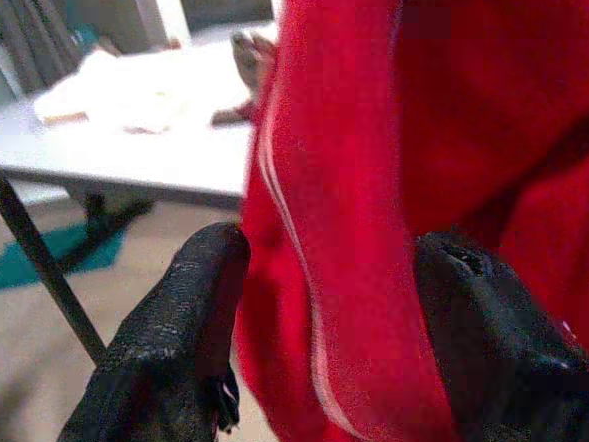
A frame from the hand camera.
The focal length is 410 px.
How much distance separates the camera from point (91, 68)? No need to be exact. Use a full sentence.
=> Along the camera's viewing axis, point (91, 68) is 52 cm out.
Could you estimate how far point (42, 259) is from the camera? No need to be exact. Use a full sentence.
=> Looking through the camera, point (42, 259) is about 63 cm away.
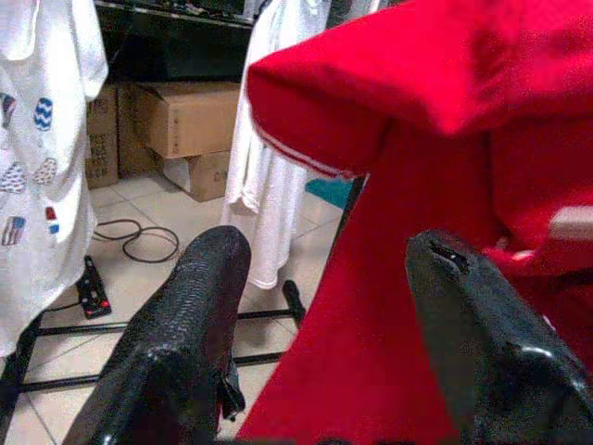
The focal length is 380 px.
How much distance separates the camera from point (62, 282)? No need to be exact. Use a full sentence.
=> Along the camera's viewing axis, point (62, 282) is 69 cm out.
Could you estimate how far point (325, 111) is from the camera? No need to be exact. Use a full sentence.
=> Looking through the camera, point (325, 111) is about 21 cm away.
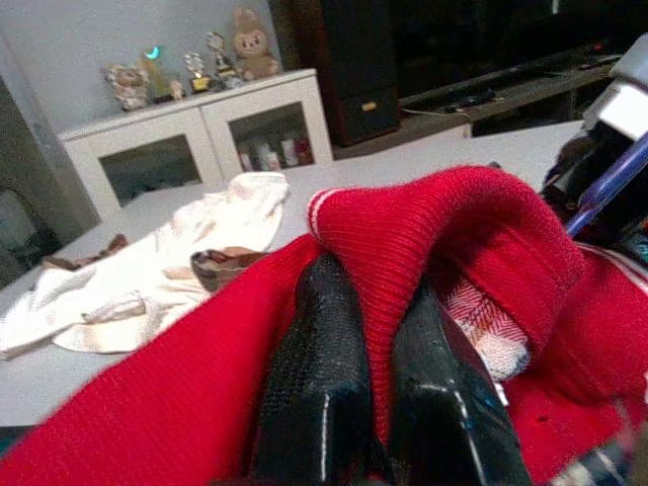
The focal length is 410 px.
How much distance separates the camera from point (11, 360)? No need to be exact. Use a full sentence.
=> Along the camera's viewing axis, point (11, 360) is 47 cm out.
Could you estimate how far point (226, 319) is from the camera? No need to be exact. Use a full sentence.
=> Looking through the camera, point (226, 319) is about 8 cm away.
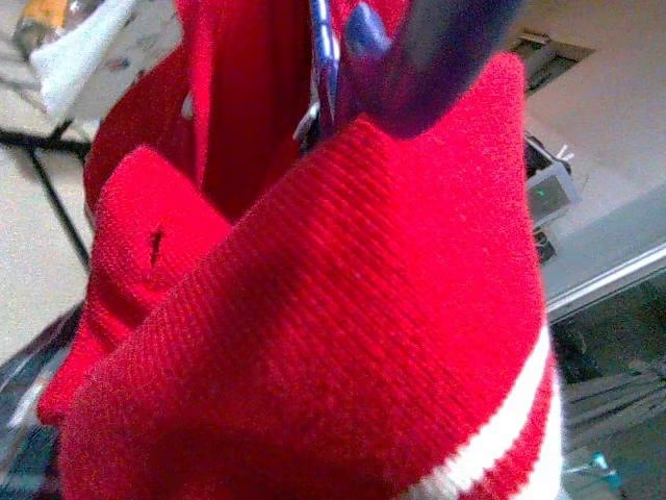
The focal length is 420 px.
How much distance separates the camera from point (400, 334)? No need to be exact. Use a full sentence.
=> Along the camera's viewing axis, point (400, 334) is 5 cm out.
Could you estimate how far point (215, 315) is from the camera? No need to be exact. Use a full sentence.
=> Looking through the camera, point (215, 315) is about 6 cm away.
